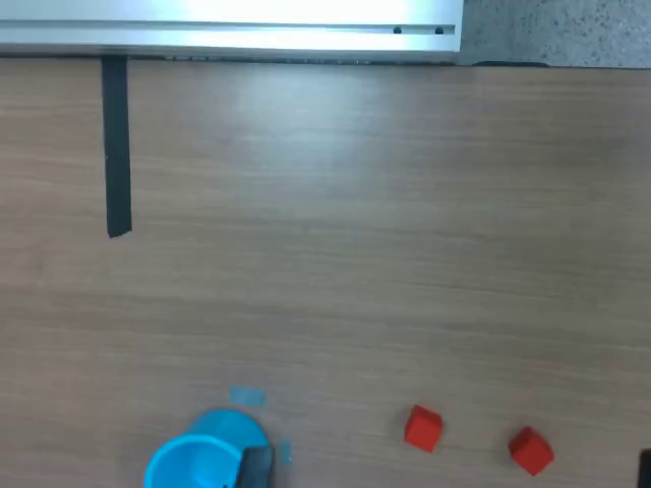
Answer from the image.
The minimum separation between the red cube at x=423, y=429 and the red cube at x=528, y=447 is 60 mm.
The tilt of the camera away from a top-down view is 13 deg.
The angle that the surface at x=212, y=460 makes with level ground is 2 deg.
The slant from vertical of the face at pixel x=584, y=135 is 90 deg.
